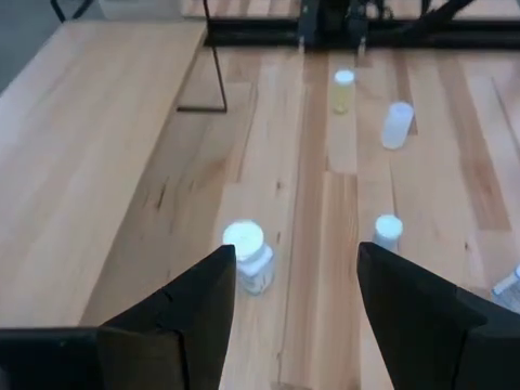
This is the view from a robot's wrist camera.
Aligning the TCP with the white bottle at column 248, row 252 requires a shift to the left.
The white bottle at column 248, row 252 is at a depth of 320 millimeters.
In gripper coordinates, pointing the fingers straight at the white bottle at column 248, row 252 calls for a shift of 24 millimeters left and 100 millimeters down.
